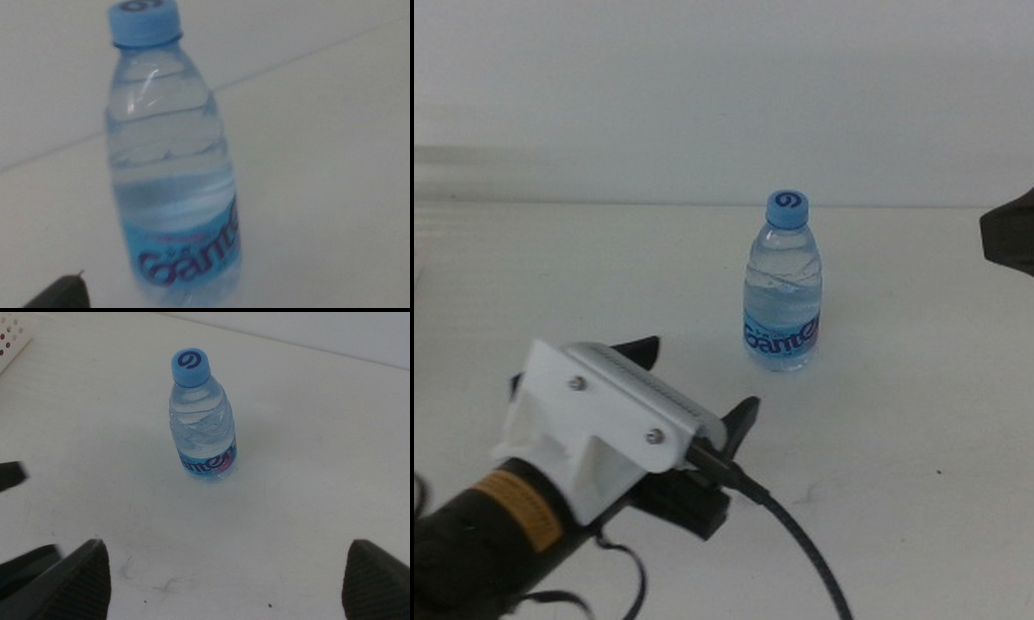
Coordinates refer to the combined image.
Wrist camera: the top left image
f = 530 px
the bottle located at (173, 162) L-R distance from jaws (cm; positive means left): +3.4
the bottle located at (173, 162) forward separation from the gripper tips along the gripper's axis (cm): 14.1
